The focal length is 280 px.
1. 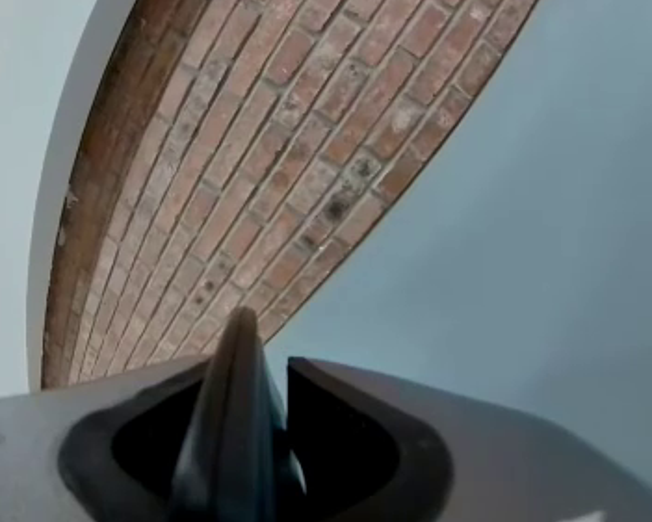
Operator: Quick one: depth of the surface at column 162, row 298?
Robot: The camera is 674 mm from the surface at column 162, row 298.
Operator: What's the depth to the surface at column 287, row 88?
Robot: Close to 449 mm.
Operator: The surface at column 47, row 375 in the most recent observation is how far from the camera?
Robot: 988 mm from the camera.
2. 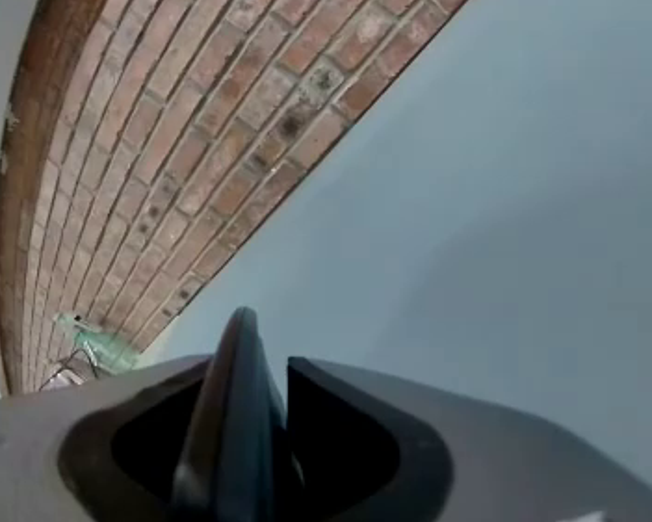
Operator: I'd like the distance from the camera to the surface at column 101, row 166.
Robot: Its depth is about 461 mm.
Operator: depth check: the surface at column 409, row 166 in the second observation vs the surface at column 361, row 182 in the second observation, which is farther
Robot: Looks like the surface at column 361, row 182 in the second observation.
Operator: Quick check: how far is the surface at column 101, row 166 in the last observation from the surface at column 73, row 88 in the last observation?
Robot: My estimate is 183 mm.
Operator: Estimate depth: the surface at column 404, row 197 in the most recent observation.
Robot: 328 mm, roughly.
